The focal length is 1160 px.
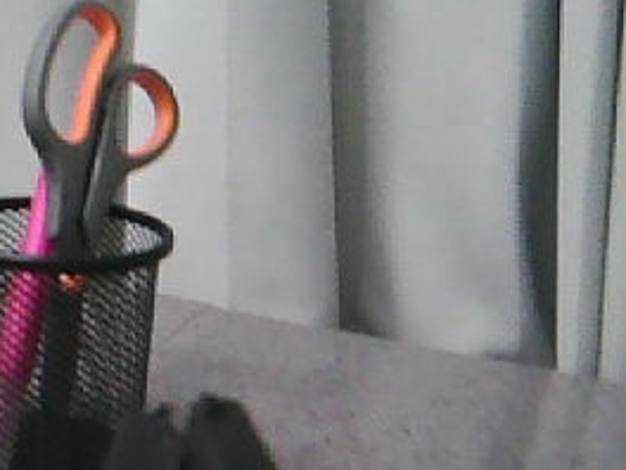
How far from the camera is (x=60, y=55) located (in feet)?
2.18

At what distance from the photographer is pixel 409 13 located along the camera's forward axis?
0.63 meters

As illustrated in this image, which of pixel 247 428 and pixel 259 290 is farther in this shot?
pixel 259 290

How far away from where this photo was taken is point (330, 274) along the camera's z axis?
2.147 ft

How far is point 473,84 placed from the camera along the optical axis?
2.058 ft

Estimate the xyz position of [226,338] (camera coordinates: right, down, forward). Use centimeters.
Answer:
(-4.4, 5.3, 59.6)

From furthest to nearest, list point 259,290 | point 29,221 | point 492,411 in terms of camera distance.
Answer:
point 259,290 → point 492,411 → point 29,221

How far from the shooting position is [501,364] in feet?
2.00

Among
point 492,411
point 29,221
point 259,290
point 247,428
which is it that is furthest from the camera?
point 259,290

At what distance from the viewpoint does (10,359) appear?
39.7 centimetres

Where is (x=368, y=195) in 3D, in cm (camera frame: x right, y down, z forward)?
(3.1, -2.2, 66.5)

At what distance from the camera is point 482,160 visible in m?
0.64

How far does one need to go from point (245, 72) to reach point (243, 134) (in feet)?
0.11

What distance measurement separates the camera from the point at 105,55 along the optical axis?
18.14 inches

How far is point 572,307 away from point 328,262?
0.426 feet

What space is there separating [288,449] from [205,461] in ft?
1.28

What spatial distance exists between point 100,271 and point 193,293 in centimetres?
27.1

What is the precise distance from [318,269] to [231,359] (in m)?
0.10

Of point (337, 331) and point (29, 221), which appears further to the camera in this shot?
point (337, 331)

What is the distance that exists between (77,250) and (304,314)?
9.21 inches

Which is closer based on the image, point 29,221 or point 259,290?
point 29,221

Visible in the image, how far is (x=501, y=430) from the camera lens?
1.736 ft

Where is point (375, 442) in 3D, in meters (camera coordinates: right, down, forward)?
(0.026, 0.087, 0.500)
